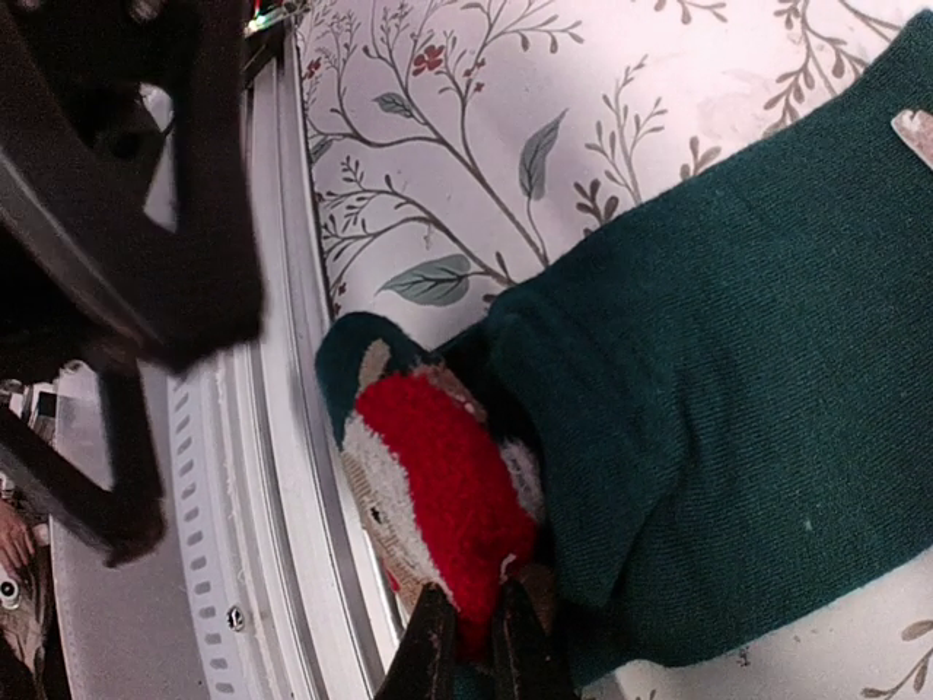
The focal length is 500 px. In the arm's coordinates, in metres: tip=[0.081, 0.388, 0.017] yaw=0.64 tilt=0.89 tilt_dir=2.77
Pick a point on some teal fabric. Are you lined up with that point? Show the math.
Teal fabric: at (717, 368)
Where the gripper would land if lowered straight down: (507, 589)
Error right in the picture ≈ 0.050 m
Error up in the picture ≈ 0.042 m
Picture right, in the arm's axes = (cos(yaw), sin(yaw)) = (cos(0.64), sin(0.64)) = (0.802, 0.597)
Picture up, in the arm's axes = (-sin(yaw), cos(yaw)) = (-0.597, 0.802)
Move = error right · picture right + error up · picture up = 0.050 · (0.802, 0.597) + 0.042 · (-0.597, 0.802) = (0.015, 0.064) m
New position = tip + move = (0.081, 0.388) + (0.015, 0.064) = (0.096, 0.452) m
Distance to move = √(0.015² + 0.064²) = 0.066 m
Lined up (within 0.02 m)? 0.066 ≥ 0.02, so no
